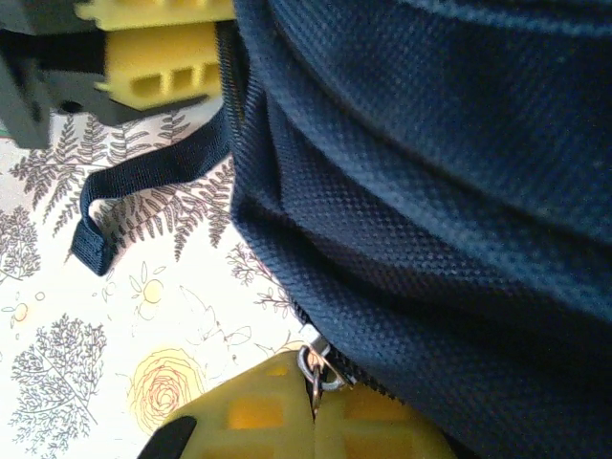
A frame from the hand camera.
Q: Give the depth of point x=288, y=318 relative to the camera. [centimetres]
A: 13.8
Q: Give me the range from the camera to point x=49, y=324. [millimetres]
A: 176
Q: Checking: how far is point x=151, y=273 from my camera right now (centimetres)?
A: 16.4
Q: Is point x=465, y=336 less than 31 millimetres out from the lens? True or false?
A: False
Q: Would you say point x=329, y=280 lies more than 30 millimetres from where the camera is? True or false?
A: True
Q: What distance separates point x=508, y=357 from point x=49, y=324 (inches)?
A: 7.8
